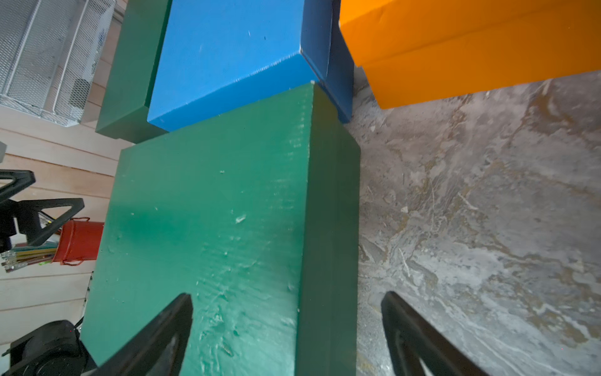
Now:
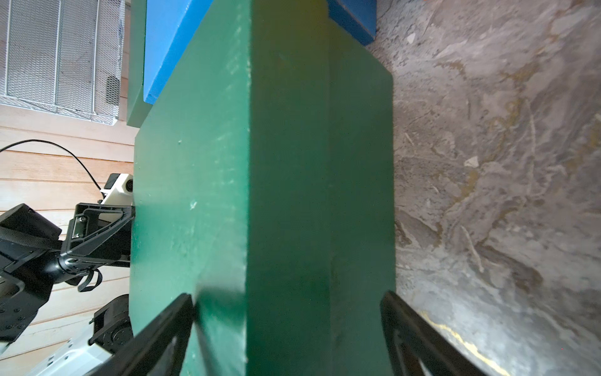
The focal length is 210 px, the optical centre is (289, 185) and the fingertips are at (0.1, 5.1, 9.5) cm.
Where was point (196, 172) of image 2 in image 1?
[250, 198]
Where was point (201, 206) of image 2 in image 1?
[252, 221]
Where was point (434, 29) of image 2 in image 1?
[385, 127]
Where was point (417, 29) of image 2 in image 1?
[376, 124]
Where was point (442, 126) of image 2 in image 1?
[389, 185]
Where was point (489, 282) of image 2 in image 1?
[413, 283]
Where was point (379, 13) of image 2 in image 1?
[354, 106]
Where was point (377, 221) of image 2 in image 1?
[350, 244]
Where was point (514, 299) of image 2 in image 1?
[425, 292]
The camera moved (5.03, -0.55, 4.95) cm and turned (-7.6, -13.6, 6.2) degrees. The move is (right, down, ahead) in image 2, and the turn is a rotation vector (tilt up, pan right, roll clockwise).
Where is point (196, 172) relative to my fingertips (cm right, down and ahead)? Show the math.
Match in image 1: (250, 198)
Lens distortion: small
With the camera's turn undone = (250, 198) rotated by (7.6, 13.6, -6.2) degrees = (300, 171)
Parallax in x = 300 - 196 = 104 px
Pixels from centre = 300 - 289 = 11 px
Depth = (focal length * move right - pixels from centre * move ahead) / parallax = (210 * 5.03 - 11 * 4.95) / 104 = (1056.3 - 54.45) / 104 = 1001.85 / 104 = 9.6 cm
Right of the camera = (x - centre x) * depth / focal length = (196 - 289) * 9.6 / 210 = -4.3 cm
Down from the camera = (y - centre y) * depth / focal length = (172 - 185) * 9.6 / 210 = -0.6 cm
From the fingertips = (right, down, depth) - fingertips = (-4.3, -0.6, 9.6) - (0.1, 5.1, 9.5) = (-4.4, -5.7, 0.1) cm
Between the fingers? no
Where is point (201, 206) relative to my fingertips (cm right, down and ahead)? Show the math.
Match in image 1: (252, 221)
Lens distortion: small
With the camera's turn undone = (252, 221) rotated by (7.6, 13.6, -6.2) degrees = (305, 193)
Parallax in x = 305 - 201 = 104 px
Pixels from centre = 305 - 289 = 16 px
Depth = (focal length * move right - pixels from centre * move ahead) / parallax = (210 * 5.03 - 16 * 4.95) / 104 = (1056.3 - 79.2) / 104 = 977.1 / 104 = 9.4 cm
Right of the camera = (x - centre x) * depth / focal length = (201 - 289) * 9.4 / 210 = -3.9 cm
Down from the camera = (y - centre y) * depth / focal length = (206 - 185) * 9.4 / 210 = 0.9 cm
From the fingertips = (right, down, depth) - fingertips = (-3.9, 0.9, 9.4) - (0.1, 5.1, 9.5) = (-4.0, -4.2, -0.1) cm
Between the fingers? no
